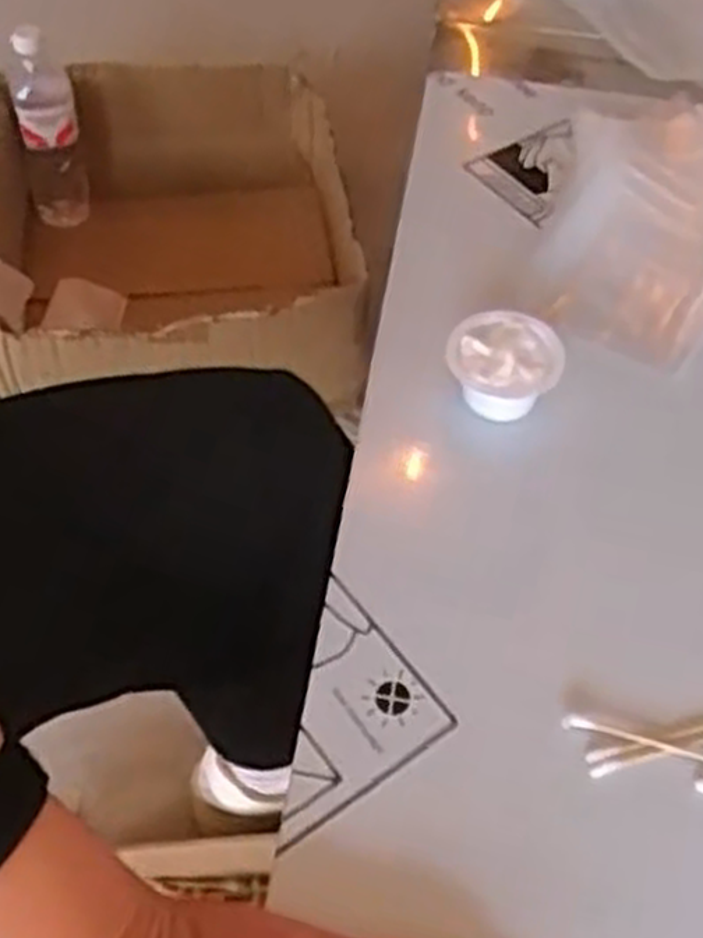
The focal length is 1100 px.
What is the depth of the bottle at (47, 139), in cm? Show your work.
Endpoints: (27, 25), (69, 229)
Physical span ≈ 22.8 cm
Span in pixels = sqrt((69 - 27)^2 + (229 - 25)^2) = 208 px
Distance from the camera = focal length * physical span / span in pixels = 1100 * 22.8 / 208 = 120.6 cm
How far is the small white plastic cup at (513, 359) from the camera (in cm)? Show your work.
Endpoints: (445, 360), (565, 360)
Physical span ≈ 5.7 cm
Span in pixels = 565 - 445 = 120 px
Distance from the camera = focal length * physical span / span in pixels = 1100 * 5.7 / 120 = 52.2 cm
